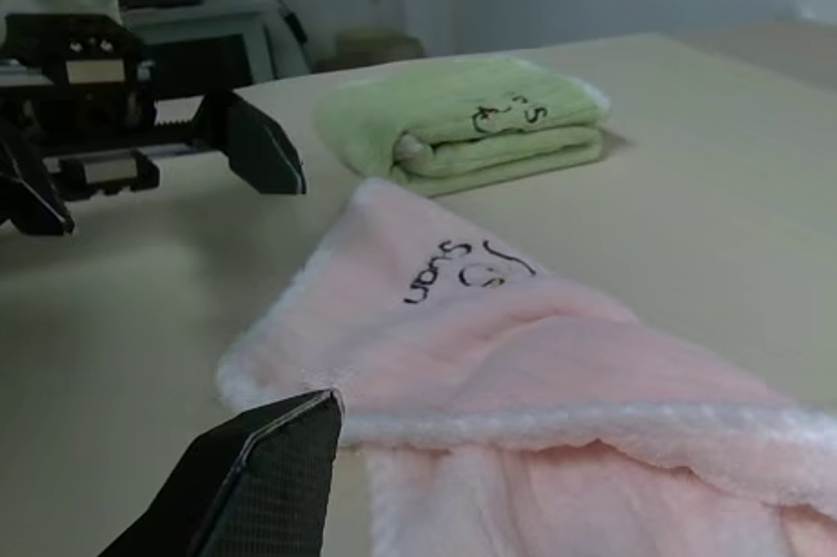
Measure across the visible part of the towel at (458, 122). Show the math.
Real size ≈ 16.8 cm
Edges: (331, 148), (600, 94)
Size in pixels = √((600 − 331)² + (148 − 94)²) = 274 px
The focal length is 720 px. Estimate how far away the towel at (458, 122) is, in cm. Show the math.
Distance = focal length × real size ÷ size in pixels = 720 × 16.8 ÷ 274 = 44.1 cm
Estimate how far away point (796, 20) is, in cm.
80.4
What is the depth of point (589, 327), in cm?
25.5
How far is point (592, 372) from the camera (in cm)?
23.8
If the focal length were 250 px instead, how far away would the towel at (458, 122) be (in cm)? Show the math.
Distance = focal length × real size ÷ size in pixels = 250 × 16.8 ÷ 274 = 15.3 cm
